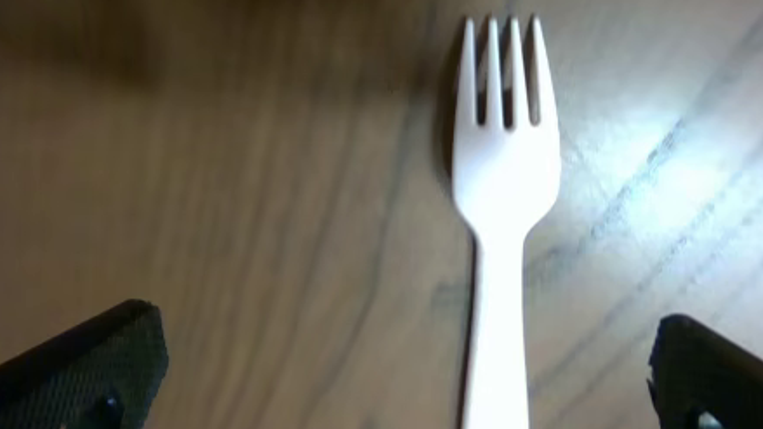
**What is the vertical displacement of the fork from the gripper axis in the end effector's frame? Measure in centimeters.**
up by 1.1 centimetres

**Left/right offset of the fork with respect to the end effector? Measure in centimeters.**
right by 2.5 centimetres

**Approach-axis distance from fingertips to the fork, please. Measure in centimeters.**
roughly 5.0 centimetres

